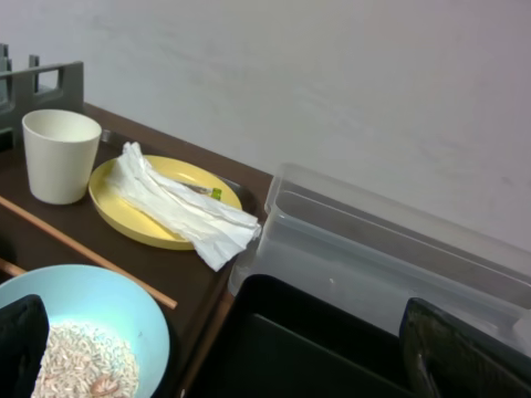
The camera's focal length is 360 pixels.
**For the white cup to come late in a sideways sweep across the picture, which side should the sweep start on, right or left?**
Right.

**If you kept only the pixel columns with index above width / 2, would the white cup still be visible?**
No.

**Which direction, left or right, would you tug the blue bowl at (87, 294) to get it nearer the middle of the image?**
Right.

